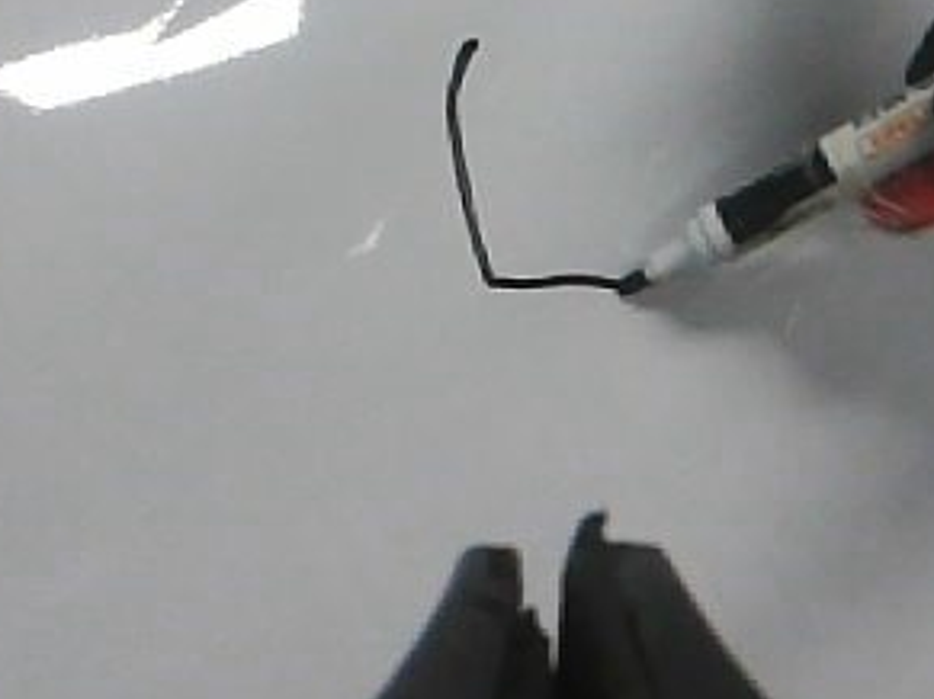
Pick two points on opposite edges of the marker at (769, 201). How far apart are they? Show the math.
Real size: about 8.1 cm
Edges: (619, 280), (932, 116)
Size in the image = sqrt((932 - 619)^2 + (280 - 116)^2) = 353 px
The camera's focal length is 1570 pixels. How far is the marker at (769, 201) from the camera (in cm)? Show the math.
Depth = focal length * real size / size in the image = 1570 * 8.1 / 353 = 36.0 cm
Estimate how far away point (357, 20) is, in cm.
33.9
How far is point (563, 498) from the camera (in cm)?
36.3
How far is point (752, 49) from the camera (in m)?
0.383
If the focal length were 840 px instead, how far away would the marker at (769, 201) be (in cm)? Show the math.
Depth = focal length * real size / size in the image = 840 * 8.1 / 353 = 19.3 cm
